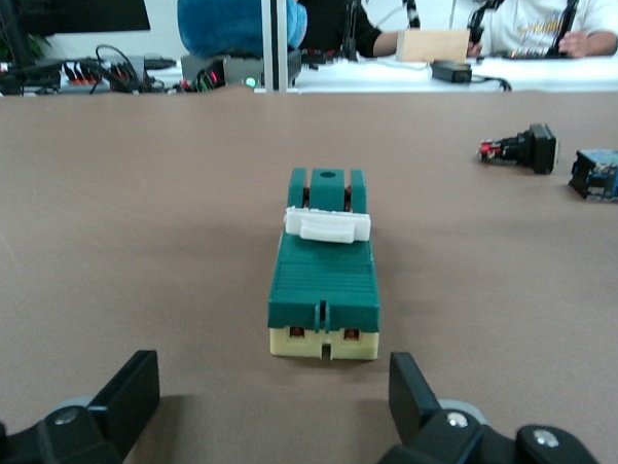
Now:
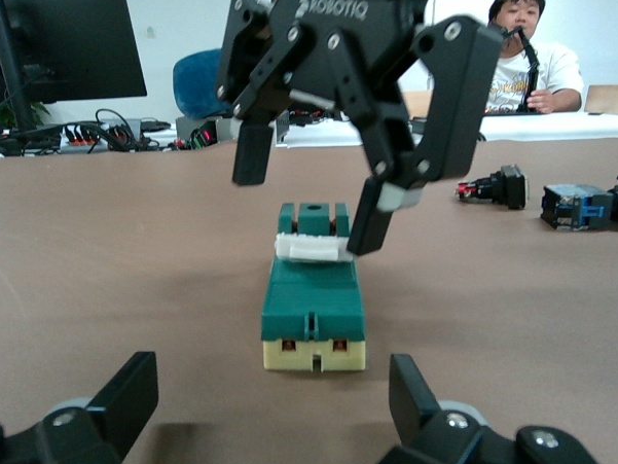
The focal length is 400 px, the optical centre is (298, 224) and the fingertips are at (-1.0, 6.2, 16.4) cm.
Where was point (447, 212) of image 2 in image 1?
[468, 174]
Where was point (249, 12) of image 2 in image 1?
out of view
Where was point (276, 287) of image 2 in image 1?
[284, 268]
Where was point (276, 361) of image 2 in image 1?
[283, 347]
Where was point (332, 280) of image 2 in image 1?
[346, 261]
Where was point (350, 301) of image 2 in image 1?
[364, 288]
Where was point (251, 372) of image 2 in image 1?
[256, 356]
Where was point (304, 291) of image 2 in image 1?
[315, 274]
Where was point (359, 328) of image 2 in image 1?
[373, 320]
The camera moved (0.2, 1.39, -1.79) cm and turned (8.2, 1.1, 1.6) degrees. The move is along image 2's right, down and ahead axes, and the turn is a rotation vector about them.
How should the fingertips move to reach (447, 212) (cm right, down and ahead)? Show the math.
Same point in image 1: (468, 174)
Lens distortion: small
Corrected for the turn = (468, 174) rotated by (-8.2, -1.1, -1.6) degrees = (457, 227)
Shift in y = 227 - 212 = 15 px
Pixels from centre = 227 - 224 = 3 px
Depth = (focal length * move down - pixels from centre * move ahead) / shift = (400 * 1.39 - 3 * (-1.79)) / 15 = (556 - (-5.37)) / 15 = 561.37 / 15 = 37.4 cm
Right of the camera ≈ 14.1 cm
Down from the camera ≈ -1.1 cm
From the fingertips = (right, down, depth) - fingertips = (14.1, -1.1, 37.4) - (-1.0, 6.2, 16.4) = (15.1, -7.3, 21.0) cm
Between the fingers? no
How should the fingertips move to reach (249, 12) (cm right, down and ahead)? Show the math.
Same point in image 1: out of view, so can't triangulate
Depth by eye ≈ 20.0 cm
Right of the camera = (x - centre x) * depth / focal length = (249 - 298) * 20.0 / 400 = -2.5 cm
Down from the camera = (y - centre y) * depth / focal length = (12 - 224) * 20.0 / 400 = -10.6 cm
From the fingertips = (right, down, depth) - fingertips = (-2.5, -10.6, 20.0) - (-1.0, 6.2, 16.4) = (-1.5, -16.8, 3.6) cm
Between the fingers? no
